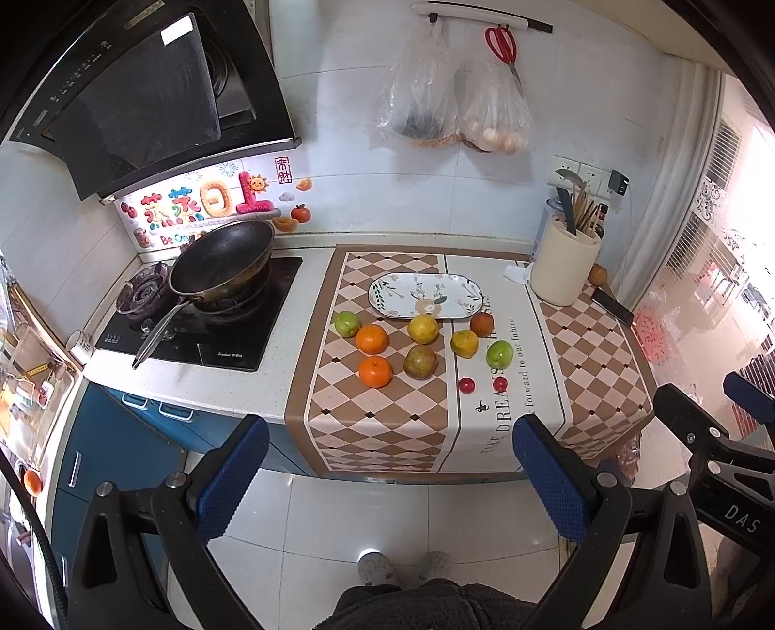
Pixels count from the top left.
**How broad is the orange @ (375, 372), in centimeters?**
6.2 cm

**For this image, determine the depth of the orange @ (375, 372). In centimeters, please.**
55.1 cm

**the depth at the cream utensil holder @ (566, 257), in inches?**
24.2 in

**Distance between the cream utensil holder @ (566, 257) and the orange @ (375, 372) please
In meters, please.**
0.527 m

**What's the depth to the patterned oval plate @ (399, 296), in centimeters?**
73.0 cm

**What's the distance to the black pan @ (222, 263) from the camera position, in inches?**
29.3 in

